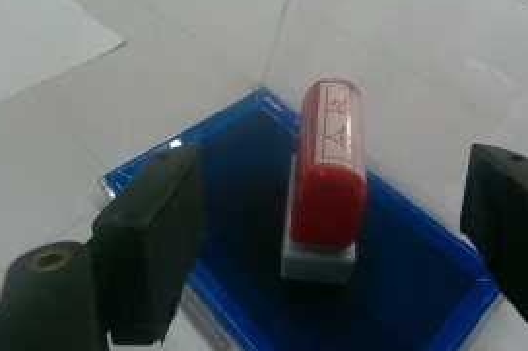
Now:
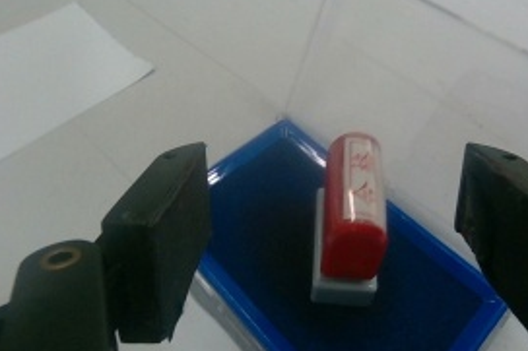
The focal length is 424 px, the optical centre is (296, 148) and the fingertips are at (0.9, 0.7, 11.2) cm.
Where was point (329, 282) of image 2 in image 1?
[300, 252]
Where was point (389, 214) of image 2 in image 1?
[369, 181]
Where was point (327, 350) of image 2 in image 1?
[296, 331]
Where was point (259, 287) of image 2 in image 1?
[223, 262]
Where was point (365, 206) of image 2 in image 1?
[341, 151]
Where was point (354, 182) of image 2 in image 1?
[330, 126]
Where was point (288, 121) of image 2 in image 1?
[264, 90]
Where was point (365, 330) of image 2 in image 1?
[342, 310]
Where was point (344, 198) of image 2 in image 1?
[317, 144]
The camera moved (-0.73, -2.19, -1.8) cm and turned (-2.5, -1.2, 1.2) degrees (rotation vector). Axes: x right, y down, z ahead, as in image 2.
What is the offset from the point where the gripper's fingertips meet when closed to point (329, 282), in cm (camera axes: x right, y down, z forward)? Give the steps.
In image 1: (300, 252)
Lens distortion: small
Without the rotation = (300, 252) rotated by (2.5, 1.2, -1.2) degrees = (311, 232)
Parallax in y = 232 - 282 = -50 px
Pixels from centre = 232 - 148 = 84 px
Depth = (focal length · move down - pixels from centre · move ahead) / parallax = (424 · (-2.19) - 84 · (-1.8)) / (-50) = (-928.56 - (-151.2)) / (-50) = -777.36 / (-50) = 15.5 cm
Right of the camera = (x - centre x) · depth / focal length = (329 - 296) · 15.5 / 424 = 1.2 cm
Down from the camera = (y - centre y) · depth / focal length = (282 - 148) · 15.5 / 424 = 4.9 cm
From the fingertips = (right, down, depth) - fingertips = (1.2, 4.9, 15.5) - (0.9, 0.7, 11.2) = (0.3, 4.2, 4.3) cm
Would closing now pinch that exact spot? no
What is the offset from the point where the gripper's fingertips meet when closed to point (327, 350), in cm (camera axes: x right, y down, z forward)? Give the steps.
In image 1: (296, 331)
Lens distortion: small
Without the rotation = (296, 331) rotated by (2.5, 1.2, -1.2) degrees = (308, 309)
Parallax in y = 309 - 350 = -41 px
Pixels from centre = 309 - 148 = 161 px
Depth = (focal length · move down - pixels from centre · move ahead) / parallax = (424 · (-2.19) - 161 · (-1.8)) / (-41) = (-928.56 - (-289.8)) / (-41) = -638.76 / (-41) = 15.6 cm
Right of the camera = (x - centre x) · depth / focal length = (327 - 296) · 15.6 / 424 = 1.1 cm
Down from the camera = (y - centre y) · depth / focal length = (350 - 148) · 15.6 / 424 = 7.4 cm
From the fingertips = (right, down, depth) - fingertips = (1.1, 7.4, 15.6) - (0.9, 0.7, 11.2) = (0.2, 6.7, 4.4) cm
Would closing now pinch that exact spot? no
